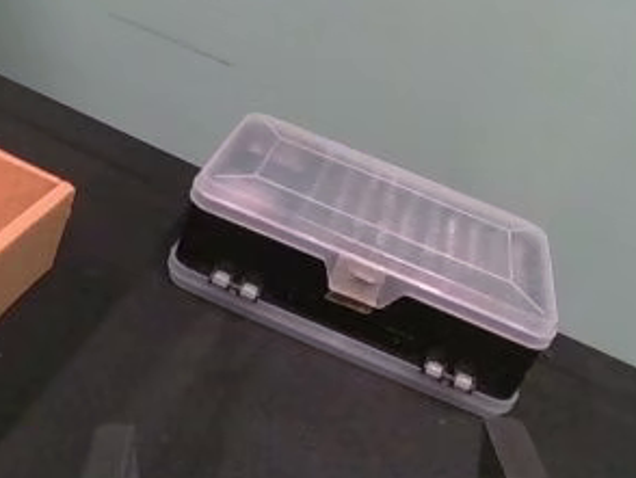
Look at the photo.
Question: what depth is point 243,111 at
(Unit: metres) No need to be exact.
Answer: 0.73 metres, roughly.

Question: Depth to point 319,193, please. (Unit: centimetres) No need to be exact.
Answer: 37 centimetres.

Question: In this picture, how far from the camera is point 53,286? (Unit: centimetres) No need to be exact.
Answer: 33 centimetres from the camera.

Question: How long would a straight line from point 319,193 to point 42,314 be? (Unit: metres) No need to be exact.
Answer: Around 0.12 metres, point to point.

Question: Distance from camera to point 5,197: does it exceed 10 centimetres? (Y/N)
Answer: Y

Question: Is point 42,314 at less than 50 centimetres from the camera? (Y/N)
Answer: Y

